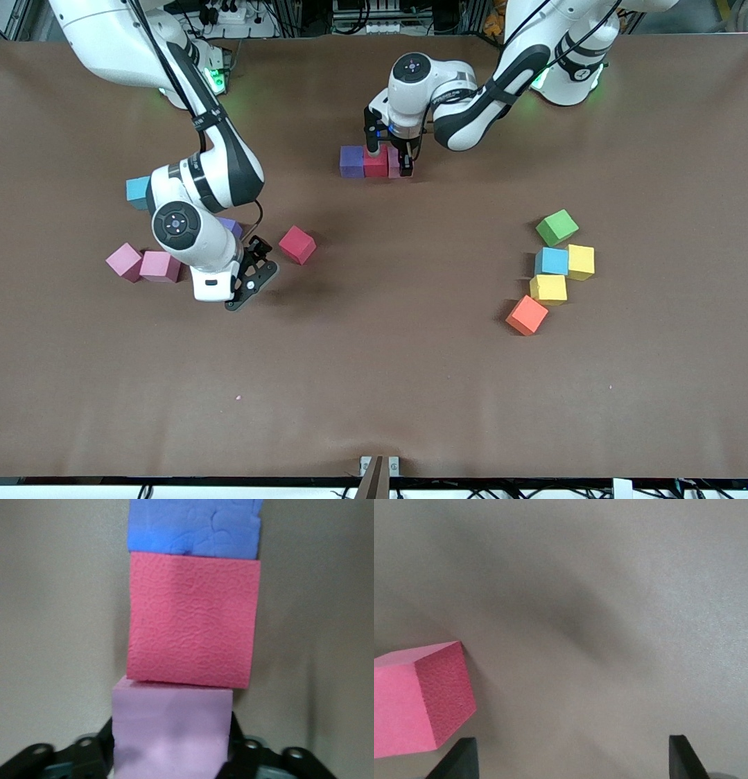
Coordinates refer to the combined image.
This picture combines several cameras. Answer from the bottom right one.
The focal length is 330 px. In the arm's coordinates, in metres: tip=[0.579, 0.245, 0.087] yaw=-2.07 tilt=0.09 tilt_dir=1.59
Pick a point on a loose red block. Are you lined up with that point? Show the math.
Loose red block: pixel (400, 700)
Spot straight below the gripper: (589, 680)
Offset right in the picture ≈ -0.113 m
Offset up in the picture ≈ 0.007 m, ignoring height (the point only appears below the landing spot because of the viewpoint)
Picture right, in the arm's axes = (cos(yaw), sin(yaw)) = (cos(-2.07), sin(-2.07)) = (-0.479, -0.878)
Picture up, in the arm's axes = (-sin(yaw), cos(yaw)) = (0.878, -0.479)
Move = offset right * picture right + offset up * picture up = -0.113 * (-0.479, -0.878) + 0.007 * (0.878, -0.479) = (0.060, 0.096) m
Goal = tip + move = (0.579, 0.245) + (0.060, 0.096) = (0.639, 0.341) m
Length of the move = sqrt(0.060^2 + 0.096^2) = 0.113 m
Lined up (within 0.02 m)? 0.113 >= 0.02, so no
